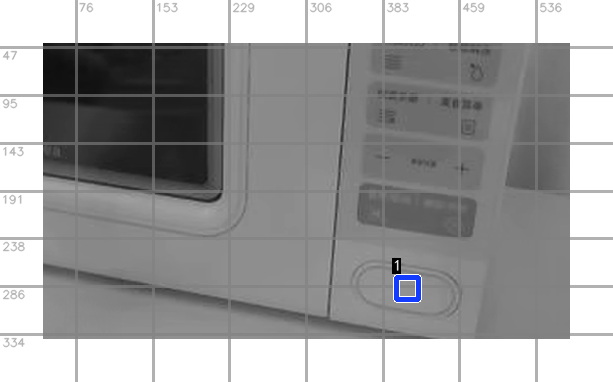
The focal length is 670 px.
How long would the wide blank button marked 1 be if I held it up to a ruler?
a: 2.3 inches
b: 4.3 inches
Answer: a
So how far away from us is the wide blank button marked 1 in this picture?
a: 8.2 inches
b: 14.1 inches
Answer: b
